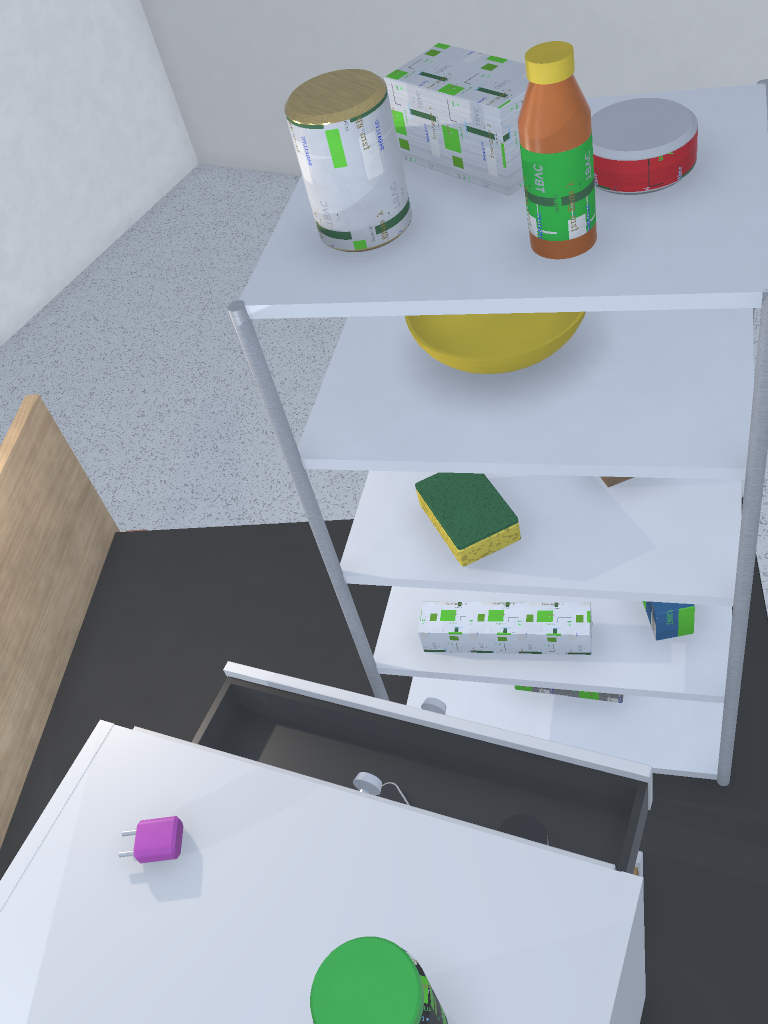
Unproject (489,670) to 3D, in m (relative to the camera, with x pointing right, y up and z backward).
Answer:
(0.112, -0.168, -1.068)

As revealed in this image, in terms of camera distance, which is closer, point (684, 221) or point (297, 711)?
point (684, 221)

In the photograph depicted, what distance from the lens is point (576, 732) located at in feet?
3.868

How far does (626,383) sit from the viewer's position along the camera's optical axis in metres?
0.847

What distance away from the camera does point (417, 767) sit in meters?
1.079

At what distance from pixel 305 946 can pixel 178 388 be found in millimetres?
2593

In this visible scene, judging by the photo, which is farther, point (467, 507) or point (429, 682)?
point (429, 682)

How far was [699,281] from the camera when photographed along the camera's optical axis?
0.661 meters

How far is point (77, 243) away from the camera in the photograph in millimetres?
3761

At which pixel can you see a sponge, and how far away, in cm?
[468, 514], 95.9 cm

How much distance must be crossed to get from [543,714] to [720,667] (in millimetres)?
254

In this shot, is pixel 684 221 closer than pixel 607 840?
Yes

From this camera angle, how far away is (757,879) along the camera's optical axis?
104.1cm

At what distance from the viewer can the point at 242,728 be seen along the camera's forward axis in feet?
3.793

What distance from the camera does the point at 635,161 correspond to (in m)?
0.718

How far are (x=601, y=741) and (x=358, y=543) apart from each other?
39.7 centimetres

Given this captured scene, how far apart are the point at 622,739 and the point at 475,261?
25.83 inches

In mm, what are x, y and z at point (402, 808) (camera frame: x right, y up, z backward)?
(16, -252, -856)
